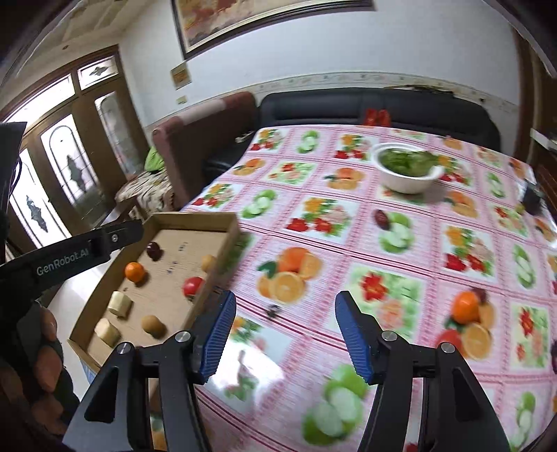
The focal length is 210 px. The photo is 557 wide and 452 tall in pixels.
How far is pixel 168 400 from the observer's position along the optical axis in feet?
0.141

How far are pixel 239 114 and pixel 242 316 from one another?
67.81 inches

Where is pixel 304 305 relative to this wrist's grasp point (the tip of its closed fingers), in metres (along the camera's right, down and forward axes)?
(0.022, 0.038, 0.105)

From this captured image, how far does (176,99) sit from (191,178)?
5.193 ft

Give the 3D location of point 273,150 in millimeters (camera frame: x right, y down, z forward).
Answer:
(-29, -236, 537)

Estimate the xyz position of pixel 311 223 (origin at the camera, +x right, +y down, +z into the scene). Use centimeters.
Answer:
(4.3, -2.5, 33.3)

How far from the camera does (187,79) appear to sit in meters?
1.712

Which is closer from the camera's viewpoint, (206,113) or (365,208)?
(365,208)

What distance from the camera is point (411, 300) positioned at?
0.208m

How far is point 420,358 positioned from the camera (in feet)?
0.204

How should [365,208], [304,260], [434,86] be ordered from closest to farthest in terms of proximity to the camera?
[304,260] → [365,208] → [434,86]

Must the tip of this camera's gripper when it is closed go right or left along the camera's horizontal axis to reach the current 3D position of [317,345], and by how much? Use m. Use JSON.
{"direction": "right", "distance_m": 0.033}

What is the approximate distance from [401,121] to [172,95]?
252.3cm

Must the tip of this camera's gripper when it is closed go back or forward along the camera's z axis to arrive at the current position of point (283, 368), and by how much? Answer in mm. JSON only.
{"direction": "forward", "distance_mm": 55}

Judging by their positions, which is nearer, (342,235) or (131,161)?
(342,235)

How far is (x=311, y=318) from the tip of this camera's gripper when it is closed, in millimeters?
108

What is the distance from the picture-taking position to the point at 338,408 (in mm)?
143

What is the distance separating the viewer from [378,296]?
0.222 metres

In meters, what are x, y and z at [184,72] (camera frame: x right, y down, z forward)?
(-1.103, -1.857, 1.639)

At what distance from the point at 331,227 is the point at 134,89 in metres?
3.613

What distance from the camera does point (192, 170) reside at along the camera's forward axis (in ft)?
4.355

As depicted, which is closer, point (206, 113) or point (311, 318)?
point (311, 318)

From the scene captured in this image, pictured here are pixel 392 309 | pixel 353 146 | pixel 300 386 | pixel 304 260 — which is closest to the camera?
pixel 300 386

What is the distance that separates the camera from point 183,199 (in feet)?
4.658

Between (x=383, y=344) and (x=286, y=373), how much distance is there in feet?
0.479

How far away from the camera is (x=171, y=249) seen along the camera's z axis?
1.100 feet

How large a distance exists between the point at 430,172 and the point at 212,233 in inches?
15.97
